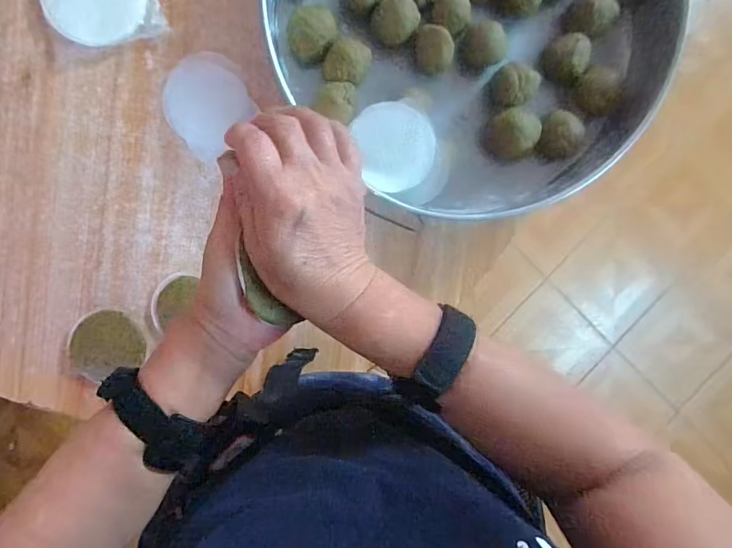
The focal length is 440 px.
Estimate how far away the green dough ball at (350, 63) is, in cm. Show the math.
Edges: (354, 36), (354, 86)
Real size ≈ 5.4 cm
Apparent size = 86 − 36 = 50 px
Depth = focal length × real size / apparent size = 440 × 5.4 / 50 = 47.5 cm
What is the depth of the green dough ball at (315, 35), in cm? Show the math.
Edges: (312, 5), (312, 66)
Real size ≈ 6.6 cm
Apparent size = 66 − 5 = 61 px
Depth = focal length × real size / apparent size = 440 × 6.6 / 61 = 47.6 cm
